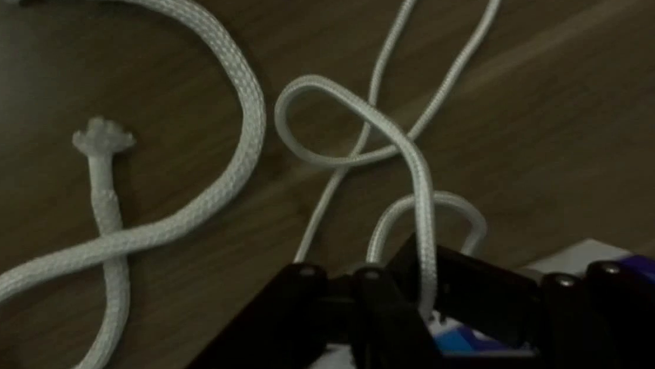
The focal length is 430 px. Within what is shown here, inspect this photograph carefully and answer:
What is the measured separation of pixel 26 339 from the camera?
28.7cm

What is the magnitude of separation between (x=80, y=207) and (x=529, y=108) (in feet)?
0.96

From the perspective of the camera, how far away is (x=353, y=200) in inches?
11.03

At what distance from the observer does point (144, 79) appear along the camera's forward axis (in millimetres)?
263

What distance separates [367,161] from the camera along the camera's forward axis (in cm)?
27.3

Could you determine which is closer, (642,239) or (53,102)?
(53,102)

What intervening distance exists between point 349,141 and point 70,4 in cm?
18.0

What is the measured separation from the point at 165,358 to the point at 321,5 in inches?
9.85

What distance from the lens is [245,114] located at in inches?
10.05

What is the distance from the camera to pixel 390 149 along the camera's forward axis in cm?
27.1

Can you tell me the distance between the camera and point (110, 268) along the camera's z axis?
270mm

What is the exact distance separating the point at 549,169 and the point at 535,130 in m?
0.03

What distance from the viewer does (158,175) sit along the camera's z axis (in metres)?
0.27

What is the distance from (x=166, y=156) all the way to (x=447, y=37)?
0.19m

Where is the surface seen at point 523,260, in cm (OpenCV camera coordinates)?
(13.5, 5.2, 29.2)

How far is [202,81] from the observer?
26.4cm

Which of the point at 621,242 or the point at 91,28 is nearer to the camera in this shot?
the point at 91,28

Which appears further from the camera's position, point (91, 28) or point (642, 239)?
point (642, 239)

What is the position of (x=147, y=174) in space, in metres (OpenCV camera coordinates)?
(-0.112, -0.006, 0.271)

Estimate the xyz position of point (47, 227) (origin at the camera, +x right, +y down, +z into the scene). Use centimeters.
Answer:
(-17.7, 2.7, 27.6)

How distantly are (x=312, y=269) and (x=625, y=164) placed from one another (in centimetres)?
26.4
